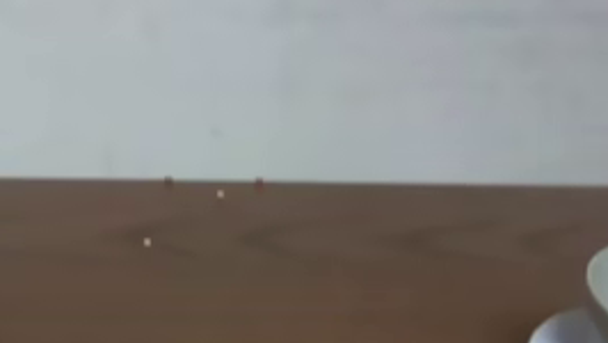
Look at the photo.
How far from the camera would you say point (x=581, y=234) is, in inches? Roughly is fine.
Around 23 inches.

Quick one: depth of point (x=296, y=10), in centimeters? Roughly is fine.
Around 58 centimeters.

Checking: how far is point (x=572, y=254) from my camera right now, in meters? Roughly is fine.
Around 0.56 meters.

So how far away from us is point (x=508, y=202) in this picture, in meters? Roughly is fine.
Around 0.64 meters.

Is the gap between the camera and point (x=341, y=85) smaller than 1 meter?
Yes.

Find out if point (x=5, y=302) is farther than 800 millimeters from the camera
No.

